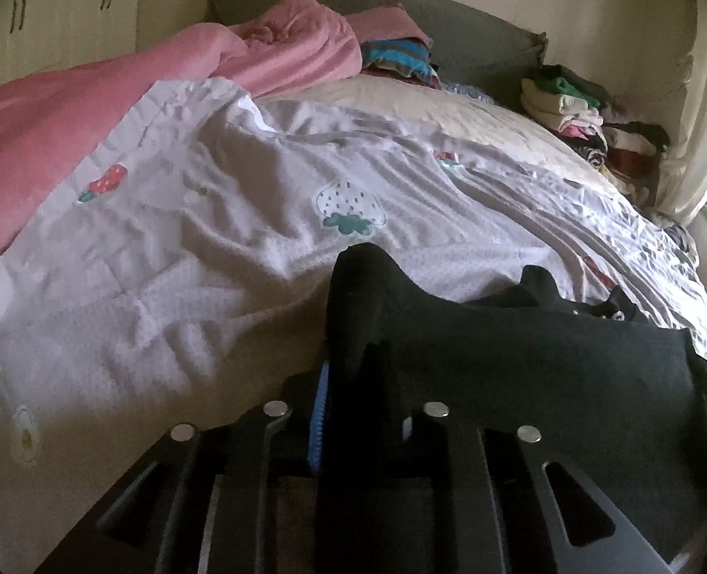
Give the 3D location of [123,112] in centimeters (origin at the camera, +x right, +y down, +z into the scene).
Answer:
(-29.8, -22.3, 25.9)

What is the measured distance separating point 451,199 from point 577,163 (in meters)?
0.909

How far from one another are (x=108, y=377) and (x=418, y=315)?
16.0 centimetres

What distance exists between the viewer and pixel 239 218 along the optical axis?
21.8cm

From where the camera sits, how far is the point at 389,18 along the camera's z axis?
1099mm

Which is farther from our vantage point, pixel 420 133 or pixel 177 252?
pixel 420 133

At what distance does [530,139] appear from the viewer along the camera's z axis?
0.828 m

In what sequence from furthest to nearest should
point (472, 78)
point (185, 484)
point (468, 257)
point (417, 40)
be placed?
point (472, 78) → point (417, 40) → point (468, 257) → point (185, 484)

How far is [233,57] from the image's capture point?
0.551 metres

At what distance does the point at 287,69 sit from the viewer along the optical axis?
0.615 meters

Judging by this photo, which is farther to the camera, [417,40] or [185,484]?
[417,40]

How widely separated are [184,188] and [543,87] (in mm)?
1853

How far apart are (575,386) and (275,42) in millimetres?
1122

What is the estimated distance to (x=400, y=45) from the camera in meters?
1.081

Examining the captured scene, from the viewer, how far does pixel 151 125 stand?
30.6 cm

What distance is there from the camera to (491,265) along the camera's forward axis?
22.1 centimetres

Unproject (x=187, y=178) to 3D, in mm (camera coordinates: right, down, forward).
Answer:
(-172, -111, 267)

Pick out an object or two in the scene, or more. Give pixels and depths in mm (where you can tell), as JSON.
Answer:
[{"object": "pink blanket", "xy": [83, 112]}, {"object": "pale printed quilt", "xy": [181, 259], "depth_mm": 180}]
